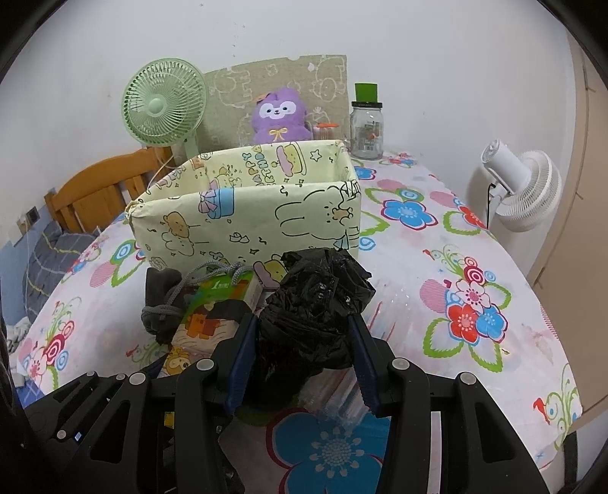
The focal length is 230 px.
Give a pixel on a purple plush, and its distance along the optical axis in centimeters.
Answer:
(279, 117), 48.2 centimeters

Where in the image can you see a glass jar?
(367, 129)

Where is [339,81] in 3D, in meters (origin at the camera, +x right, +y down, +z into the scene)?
(0.101, -0.489, 0.496)

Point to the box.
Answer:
(247, 212)

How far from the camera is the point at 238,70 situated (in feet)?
1.56

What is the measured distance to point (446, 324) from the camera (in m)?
0.16

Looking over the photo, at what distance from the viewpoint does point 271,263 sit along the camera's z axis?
185 mm

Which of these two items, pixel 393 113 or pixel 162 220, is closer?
pixel 162 220

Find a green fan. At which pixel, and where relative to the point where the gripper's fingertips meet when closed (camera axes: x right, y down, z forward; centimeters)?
(165, 102), offset (-28.7, -36.8, 21.7)

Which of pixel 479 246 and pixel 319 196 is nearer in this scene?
pixel 319 196

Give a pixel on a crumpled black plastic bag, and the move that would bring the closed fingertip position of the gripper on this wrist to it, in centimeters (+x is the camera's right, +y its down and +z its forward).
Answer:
(315, 304), offset (0.6, -1.5, -1.9)

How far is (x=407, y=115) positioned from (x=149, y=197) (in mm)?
677

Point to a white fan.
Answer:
[524, 190]

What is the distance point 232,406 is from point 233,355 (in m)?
0.02

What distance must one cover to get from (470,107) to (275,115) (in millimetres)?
608

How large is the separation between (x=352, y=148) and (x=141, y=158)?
2.202 feet

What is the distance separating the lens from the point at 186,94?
35.5 centimetres

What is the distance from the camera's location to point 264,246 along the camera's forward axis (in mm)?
174

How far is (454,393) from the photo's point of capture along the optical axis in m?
0.06

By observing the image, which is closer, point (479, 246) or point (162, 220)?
point (162, 220)

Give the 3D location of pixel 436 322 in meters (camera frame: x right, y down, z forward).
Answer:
(0.111, 0.052, 0.166)

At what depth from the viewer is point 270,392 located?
0.12 meters

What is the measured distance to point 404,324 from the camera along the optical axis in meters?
0.17
